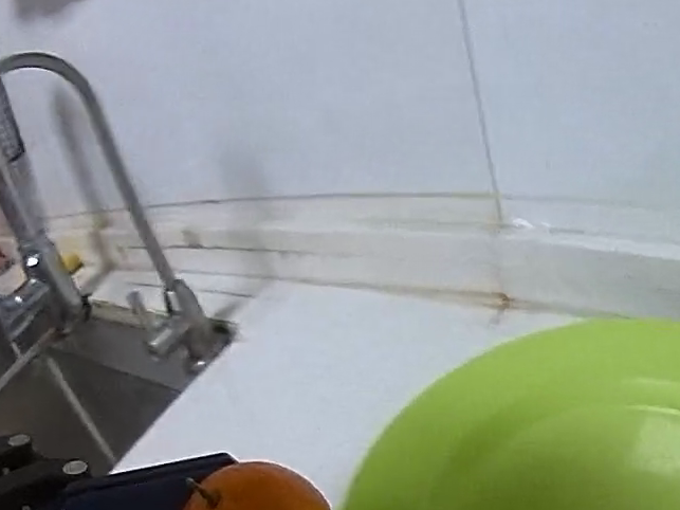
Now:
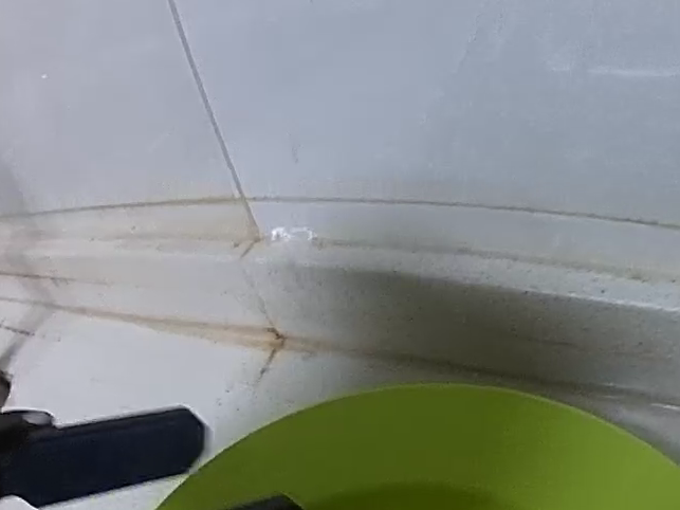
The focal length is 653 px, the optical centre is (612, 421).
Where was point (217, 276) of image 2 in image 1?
[462, 251]
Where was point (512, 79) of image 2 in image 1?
out of view
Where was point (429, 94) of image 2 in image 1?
[655, 134]
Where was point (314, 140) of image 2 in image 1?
[565, 157]
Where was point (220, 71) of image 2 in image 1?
[498, 102]
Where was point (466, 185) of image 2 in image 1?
[671, 195]
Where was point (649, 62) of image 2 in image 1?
out of view
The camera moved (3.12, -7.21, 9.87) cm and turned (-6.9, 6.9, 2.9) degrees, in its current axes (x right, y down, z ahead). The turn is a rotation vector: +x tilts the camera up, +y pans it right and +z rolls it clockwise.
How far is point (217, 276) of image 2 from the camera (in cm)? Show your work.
Match in image 1: (462, 251)
Lens distortion: too large to triangulate
Estimated depth ≈ 23.0 cm
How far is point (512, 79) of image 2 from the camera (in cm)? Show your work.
Match in image 1: out of view, so can't triangulate
Estimated depth ≈ 15.5 cm
